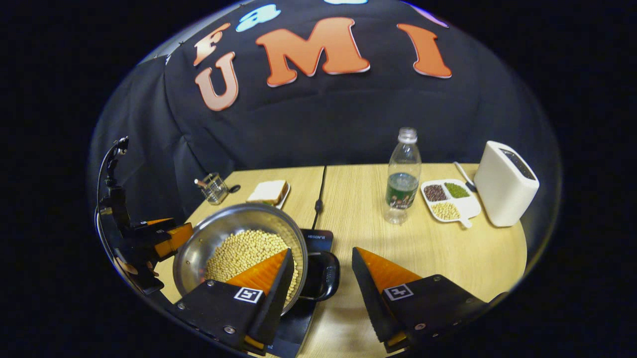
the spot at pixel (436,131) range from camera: 43.3 cm
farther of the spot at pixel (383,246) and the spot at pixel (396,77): the spot at pixel (396,77)
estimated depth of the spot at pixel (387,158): 57.0 cm
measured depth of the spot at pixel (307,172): 57.4 cm
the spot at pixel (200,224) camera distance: 27.0 cm
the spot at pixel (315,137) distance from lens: 57.8 cm
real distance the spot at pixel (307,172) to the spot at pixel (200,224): 40.4 cm
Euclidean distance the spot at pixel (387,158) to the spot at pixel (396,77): 34.9 cm
